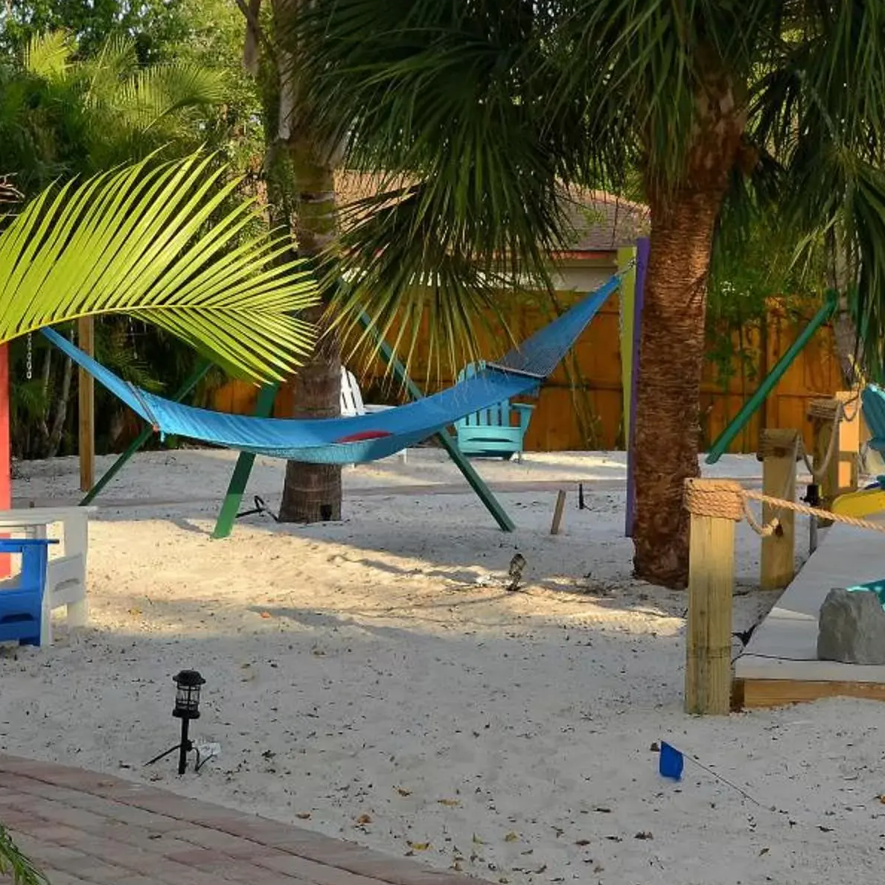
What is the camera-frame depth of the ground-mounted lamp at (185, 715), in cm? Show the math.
Opposite edges: (190, 669), (185, 772)
Real size parallel to the image plane ≈ 32.0 cm
Size in pixels = √((190 − 185)² + (772 − 669)²) = 103 px
Focal length ≈ 1870 px
Depth = focal length × real size ÷ size in pixels = 1870 × 32.0 ÷ 103 = 581.0 cm
